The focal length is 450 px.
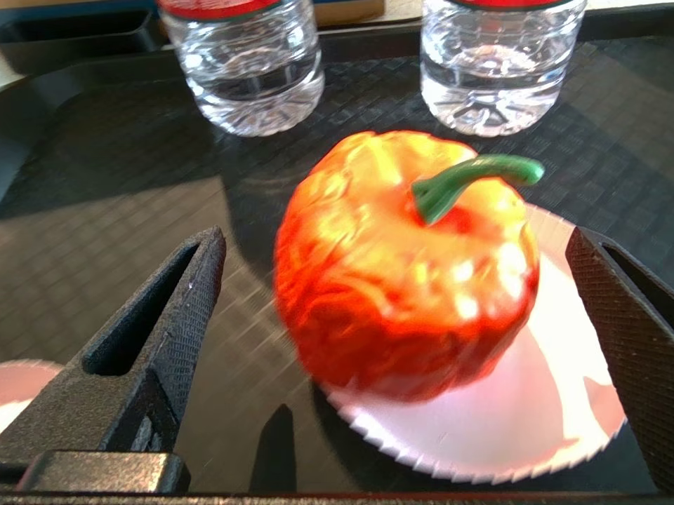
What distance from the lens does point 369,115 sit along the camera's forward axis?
0.233 meters

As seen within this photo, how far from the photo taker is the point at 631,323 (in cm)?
9.2

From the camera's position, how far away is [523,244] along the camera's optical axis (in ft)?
0.366

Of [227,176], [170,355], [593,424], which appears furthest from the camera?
[227,176]

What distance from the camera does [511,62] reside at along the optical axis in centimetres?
18.4

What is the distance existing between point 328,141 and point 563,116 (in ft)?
0.374

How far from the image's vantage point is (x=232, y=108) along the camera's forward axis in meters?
0.219

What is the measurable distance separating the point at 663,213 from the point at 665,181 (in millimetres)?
19

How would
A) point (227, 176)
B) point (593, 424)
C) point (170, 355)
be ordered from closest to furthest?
point (170, 355) → point (593, 424) → point (227, 176)

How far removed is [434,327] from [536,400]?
0.061 m

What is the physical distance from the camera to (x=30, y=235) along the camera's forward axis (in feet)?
0.688

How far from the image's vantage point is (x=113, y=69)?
0.874 feet

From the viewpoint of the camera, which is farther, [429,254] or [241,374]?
[241,374]

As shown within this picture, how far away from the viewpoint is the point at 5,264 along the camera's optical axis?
0.661 ft

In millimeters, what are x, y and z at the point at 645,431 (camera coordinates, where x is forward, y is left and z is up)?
(87, -61, -35)

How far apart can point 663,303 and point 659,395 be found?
0.064ft

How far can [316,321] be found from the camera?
0.116 meters

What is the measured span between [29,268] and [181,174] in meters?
0.074

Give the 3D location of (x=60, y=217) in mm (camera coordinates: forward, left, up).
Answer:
(214, 126, 16)

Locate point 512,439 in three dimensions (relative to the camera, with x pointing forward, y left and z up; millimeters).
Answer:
(129, -51, -54)

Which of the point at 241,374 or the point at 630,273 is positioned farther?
the point at 241,374

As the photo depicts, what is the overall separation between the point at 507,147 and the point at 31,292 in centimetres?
21.4

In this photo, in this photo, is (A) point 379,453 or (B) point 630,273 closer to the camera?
(B) point 630,273
